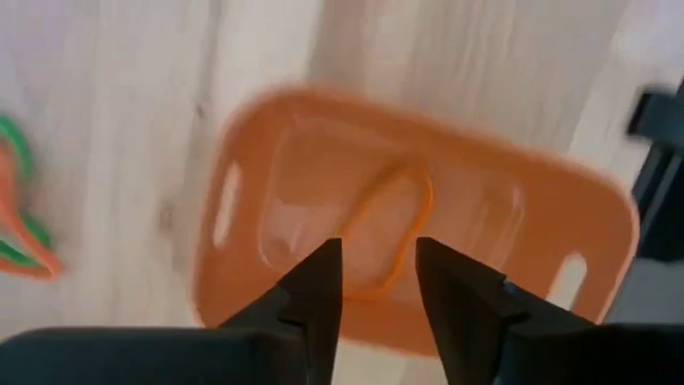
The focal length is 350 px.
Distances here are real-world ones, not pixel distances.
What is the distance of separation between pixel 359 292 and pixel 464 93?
0.381ft

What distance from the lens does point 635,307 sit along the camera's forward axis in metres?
0.206

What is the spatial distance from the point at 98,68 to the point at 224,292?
0.117 m

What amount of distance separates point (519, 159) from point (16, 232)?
228 millimetres

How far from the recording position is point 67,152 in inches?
6.51

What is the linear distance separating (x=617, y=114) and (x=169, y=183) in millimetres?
229

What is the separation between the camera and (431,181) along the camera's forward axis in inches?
6.90

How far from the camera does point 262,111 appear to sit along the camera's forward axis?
0.123 m

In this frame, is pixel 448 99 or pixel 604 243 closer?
pixel 604 243

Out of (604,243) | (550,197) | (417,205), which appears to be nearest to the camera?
(604,243)

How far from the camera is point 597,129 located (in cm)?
17.6

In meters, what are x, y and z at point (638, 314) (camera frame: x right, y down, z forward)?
(0.178, 0.072, 0.208)

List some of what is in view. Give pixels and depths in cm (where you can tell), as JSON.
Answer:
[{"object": "orange basket", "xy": [503, 230], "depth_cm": 18.1}, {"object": "orange rubber band", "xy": [387, 227]}]

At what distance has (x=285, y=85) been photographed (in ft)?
0.535

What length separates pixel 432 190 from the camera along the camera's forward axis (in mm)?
177

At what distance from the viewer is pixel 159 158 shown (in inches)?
6.63

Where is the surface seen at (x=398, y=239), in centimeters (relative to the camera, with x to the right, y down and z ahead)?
(2.8, 2.3, 18.4)
